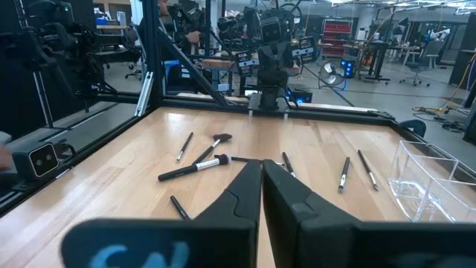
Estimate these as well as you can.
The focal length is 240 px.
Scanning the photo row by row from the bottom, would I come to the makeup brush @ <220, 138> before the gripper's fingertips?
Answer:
no
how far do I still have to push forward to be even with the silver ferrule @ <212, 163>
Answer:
29.3 cm
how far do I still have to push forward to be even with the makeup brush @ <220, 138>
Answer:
41.1 cm
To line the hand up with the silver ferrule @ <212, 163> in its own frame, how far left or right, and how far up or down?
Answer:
5.7 cm to the left and 15.2 cm down
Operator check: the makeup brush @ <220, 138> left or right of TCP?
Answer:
left
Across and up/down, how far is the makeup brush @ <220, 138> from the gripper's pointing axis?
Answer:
5.0 cm to the left and 15.1 cm down
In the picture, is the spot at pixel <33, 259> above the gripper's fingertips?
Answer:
no
